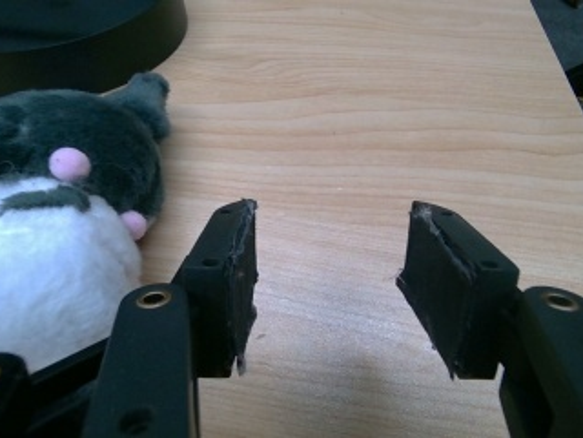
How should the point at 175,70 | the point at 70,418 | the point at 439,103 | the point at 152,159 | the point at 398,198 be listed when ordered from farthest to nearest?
1. the point at 175,70
2. the point at 439,103
3. the point at 398,198
4. the point at 152,159
5. the point at 70,418

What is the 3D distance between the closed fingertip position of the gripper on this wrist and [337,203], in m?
0.056

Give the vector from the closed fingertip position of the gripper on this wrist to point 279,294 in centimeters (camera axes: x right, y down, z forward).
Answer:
(-1.5, 1.9, 3.0)

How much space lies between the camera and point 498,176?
174 millimetres

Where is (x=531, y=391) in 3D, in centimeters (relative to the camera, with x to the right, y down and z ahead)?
(4.2, 3.0, 6.7)

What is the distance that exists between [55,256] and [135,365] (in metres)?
0.052

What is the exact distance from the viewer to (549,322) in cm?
6.3

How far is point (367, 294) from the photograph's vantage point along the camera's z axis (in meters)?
0.141

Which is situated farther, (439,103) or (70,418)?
(439,103)

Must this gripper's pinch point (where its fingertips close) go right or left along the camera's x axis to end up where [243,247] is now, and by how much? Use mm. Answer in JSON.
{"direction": "left", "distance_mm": 22}

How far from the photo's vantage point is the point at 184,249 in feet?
0.504

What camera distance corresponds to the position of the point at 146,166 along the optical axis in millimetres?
142

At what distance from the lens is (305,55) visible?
0.767 feet

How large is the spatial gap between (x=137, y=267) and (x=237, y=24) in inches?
7.81

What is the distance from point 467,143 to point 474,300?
133mm

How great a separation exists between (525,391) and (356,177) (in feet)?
0.385

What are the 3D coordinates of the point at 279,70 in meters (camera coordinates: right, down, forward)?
(-0.007, -0.084, 0.225)

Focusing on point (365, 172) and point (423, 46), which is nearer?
point (365, 172)

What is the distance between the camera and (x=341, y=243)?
15.4 centimetres

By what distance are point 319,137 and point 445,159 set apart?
0.059m

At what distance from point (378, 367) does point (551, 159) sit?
0.428 feet

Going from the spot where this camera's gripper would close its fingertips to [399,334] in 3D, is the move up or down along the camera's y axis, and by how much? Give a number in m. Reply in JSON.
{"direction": "down", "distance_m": 0.030}

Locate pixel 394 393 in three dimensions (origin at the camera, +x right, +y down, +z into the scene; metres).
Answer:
(0.032, 0.054, 0.121)

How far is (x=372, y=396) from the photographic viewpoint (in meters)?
0.120

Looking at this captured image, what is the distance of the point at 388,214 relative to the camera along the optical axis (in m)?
0.162

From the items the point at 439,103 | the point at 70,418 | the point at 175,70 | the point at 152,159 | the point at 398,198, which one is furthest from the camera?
the point at 175,70
